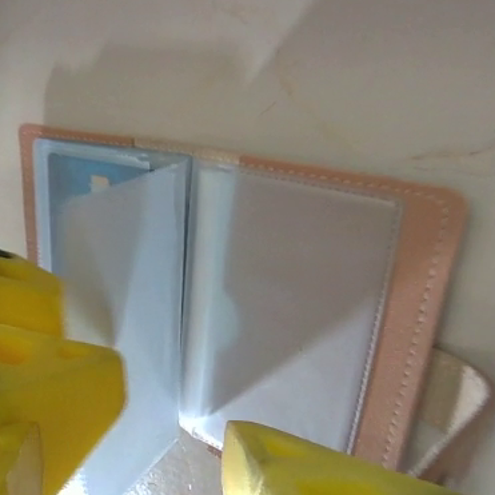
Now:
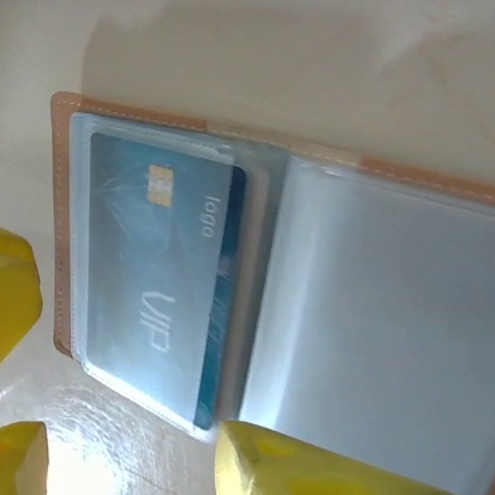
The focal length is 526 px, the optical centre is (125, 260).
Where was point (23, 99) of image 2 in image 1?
[0, 133]
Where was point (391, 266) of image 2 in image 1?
[272, 241]
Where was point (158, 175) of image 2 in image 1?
[98, 183]
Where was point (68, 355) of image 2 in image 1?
hidden
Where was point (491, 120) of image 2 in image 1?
[323, 121]
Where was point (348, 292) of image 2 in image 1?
[245, 267]
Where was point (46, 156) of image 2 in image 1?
[19, 179]
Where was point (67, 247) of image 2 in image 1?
[36, 254]
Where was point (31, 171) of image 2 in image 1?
[8, 193]
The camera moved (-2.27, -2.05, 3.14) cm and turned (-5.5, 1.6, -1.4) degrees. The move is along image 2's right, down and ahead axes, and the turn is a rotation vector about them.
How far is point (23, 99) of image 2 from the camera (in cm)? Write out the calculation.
Same point in image 1: (0, 133)
Lens distortion: small
Without the rotation = (0, 133) rotated by (5.5, -1.6, 1.4) degrees = (-16, 74)
Shift in x = -16 - 23 = -39 px
Pixels from centre = -16 - 125 = -141 px
Depth = (focal length * move right - pixels from centre * move ahead) / shift = (526 * (-2.27) - (-141) * 3.14) / (-39) = (-1194.02 - (-442.74)) / (-39) = -751.28 / (-39) = 19.3 cm
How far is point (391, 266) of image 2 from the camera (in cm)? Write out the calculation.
Same point in image 1: (272, 241)
Lens distortion: small
Without the rotation = (272, 241) rotated by (5.5, -1.6, 1.4) degrees = (258, 194)
Shift in x = 258 - 391 = -133 px
Pixels from centre = 258 - 125 = 133 px
Depth = (focal length * move right - pixels from centre * move ahead) / shift = (526 * (-2.27) - 133 * 3.14) / (-133) = (-1194.02 - 417.62) / (-133) = -1611.64 / (-133) = 12.1 cm
